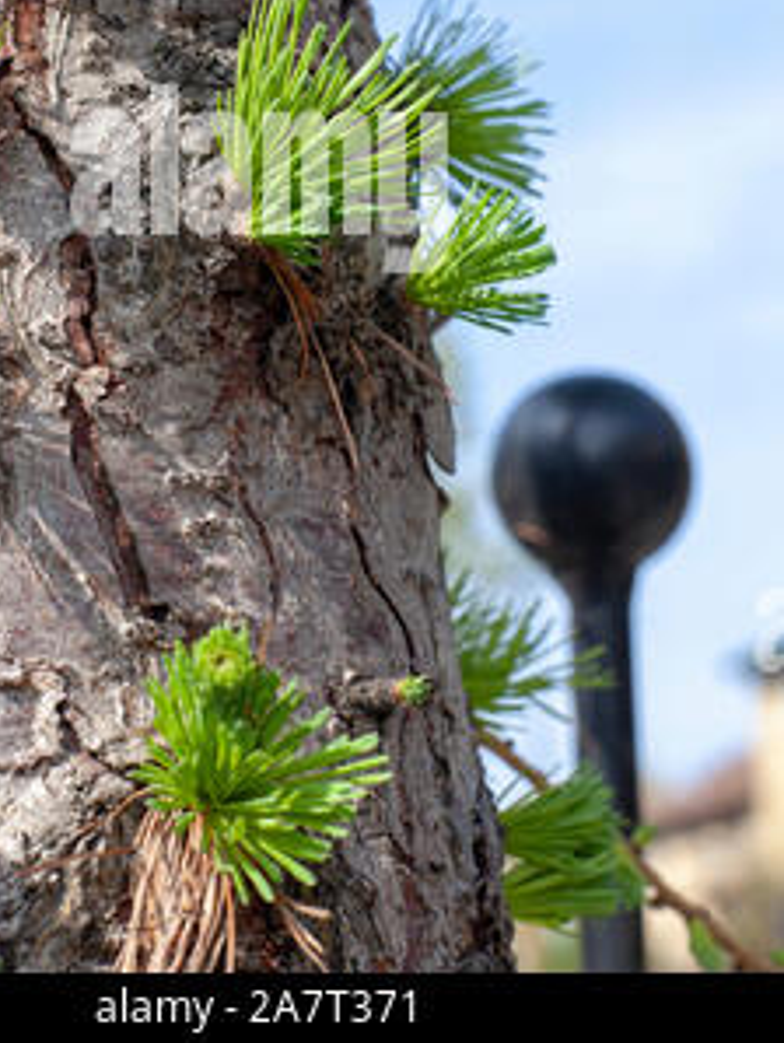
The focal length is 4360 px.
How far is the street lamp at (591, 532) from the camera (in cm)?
214.7
